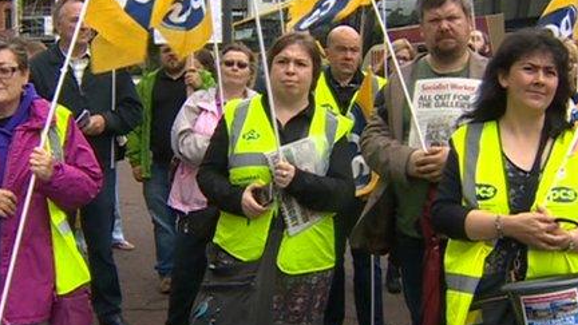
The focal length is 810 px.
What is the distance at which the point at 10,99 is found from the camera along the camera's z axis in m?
3.25

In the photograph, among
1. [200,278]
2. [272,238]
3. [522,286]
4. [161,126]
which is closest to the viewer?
[522,286]

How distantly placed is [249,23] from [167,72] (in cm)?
2025

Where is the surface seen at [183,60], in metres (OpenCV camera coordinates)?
(-0.77, -0.74, 5.94)

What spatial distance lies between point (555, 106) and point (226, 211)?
1.35 m

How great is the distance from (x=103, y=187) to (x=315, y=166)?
2.21 meters

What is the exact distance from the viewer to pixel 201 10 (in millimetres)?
5133

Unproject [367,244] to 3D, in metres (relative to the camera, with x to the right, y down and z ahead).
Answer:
(0.36, 0.38, 3.81)

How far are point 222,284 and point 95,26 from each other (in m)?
1.55

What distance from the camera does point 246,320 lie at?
3.21m

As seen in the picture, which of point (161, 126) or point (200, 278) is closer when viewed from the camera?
point (200, 278)

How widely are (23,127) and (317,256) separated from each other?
4.27ft

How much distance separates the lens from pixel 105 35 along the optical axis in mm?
4082

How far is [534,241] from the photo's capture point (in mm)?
2713

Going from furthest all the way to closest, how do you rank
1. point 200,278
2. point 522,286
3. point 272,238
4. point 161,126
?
point 161,126
point 200,278
point 272,238
point 522,286

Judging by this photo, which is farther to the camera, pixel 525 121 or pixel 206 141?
pixel 206 141

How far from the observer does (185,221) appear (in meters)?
5.19

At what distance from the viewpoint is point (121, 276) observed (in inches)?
273

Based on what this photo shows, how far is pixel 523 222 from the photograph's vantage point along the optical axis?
2.69m

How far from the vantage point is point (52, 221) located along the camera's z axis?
3321 mm

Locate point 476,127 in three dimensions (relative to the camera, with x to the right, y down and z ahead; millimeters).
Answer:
(685, -127, 2977)

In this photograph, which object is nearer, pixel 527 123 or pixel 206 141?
pixel 527 123

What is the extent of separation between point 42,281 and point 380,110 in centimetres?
170
